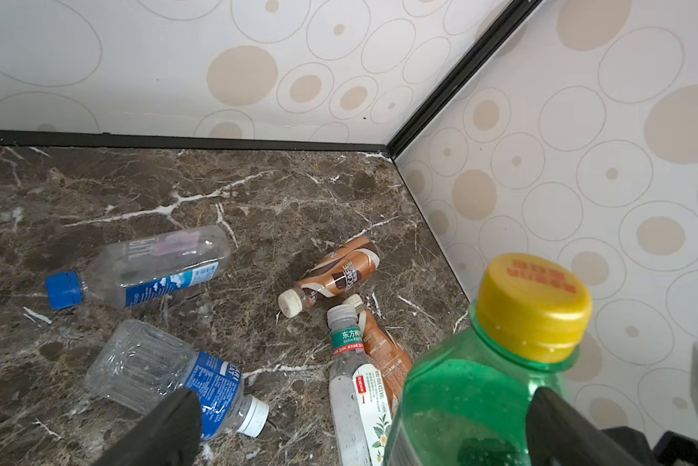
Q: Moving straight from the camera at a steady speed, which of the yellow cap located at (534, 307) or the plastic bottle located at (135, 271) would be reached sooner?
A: the yellow cap
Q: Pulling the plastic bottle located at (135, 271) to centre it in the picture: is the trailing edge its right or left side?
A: left
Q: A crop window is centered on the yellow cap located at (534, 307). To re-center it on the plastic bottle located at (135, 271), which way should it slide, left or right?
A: left
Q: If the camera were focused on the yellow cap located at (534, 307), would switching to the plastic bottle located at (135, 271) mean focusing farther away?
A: yes
